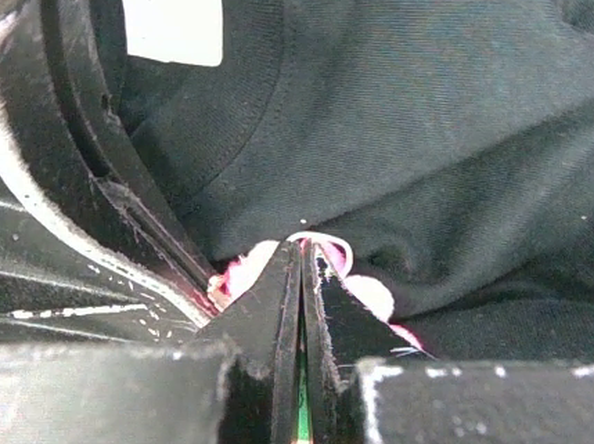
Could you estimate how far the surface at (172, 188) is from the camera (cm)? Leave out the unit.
15.7
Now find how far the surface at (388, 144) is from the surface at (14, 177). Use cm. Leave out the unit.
8.2
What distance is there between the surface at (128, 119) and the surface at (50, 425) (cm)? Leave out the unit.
13.9
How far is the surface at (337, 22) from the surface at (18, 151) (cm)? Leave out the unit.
8.0
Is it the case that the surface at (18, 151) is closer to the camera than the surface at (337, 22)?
yes
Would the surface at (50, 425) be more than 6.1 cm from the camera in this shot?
no
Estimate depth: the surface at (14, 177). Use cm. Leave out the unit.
9.2
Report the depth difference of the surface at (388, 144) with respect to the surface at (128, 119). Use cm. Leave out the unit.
-2.6
